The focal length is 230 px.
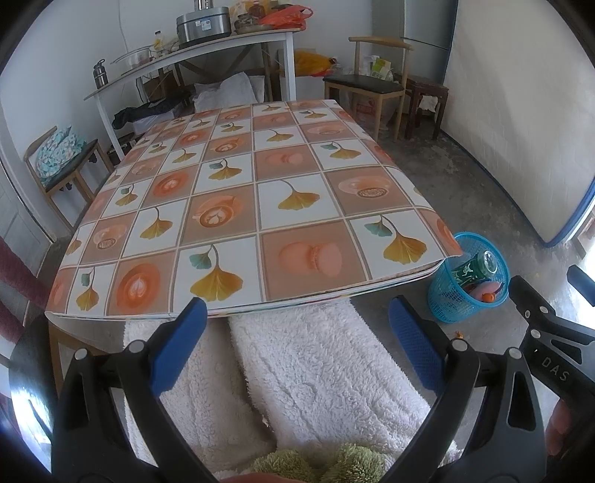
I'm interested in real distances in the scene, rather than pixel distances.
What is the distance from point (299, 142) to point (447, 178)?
1.14 meters

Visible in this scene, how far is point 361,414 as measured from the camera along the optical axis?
14.6 centimetres

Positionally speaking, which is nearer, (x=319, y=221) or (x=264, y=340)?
(x=264, y=340)

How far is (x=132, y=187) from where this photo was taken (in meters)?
0.34

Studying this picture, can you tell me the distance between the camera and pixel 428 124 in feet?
5.30

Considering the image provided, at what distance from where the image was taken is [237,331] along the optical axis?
21.4 cm

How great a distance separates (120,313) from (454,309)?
73.6cm

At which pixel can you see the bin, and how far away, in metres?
[468,276], 0.462 metres

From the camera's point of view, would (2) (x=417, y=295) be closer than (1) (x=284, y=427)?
No

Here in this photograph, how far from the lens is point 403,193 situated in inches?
11.17

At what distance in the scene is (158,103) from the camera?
1045mm

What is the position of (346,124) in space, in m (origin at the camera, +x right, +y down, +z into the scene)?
(0.101, -0.241, 0.443)

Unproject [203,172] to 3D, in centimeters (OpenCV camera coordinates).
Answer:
(-15.9, -10.7, 34.8)

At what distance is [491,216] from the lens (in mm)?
903

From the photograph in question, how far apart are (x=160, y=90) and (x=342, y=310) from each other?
205.0cm

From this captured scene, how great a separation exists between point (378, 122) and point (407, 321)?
4.120 ft

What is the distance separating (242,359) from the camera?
0.20 metres

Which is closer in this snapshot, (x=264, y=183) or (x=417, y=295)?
(x=264, y=183)

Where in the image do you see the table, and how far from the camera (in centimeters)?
[238, 208], 27.9 centimeters
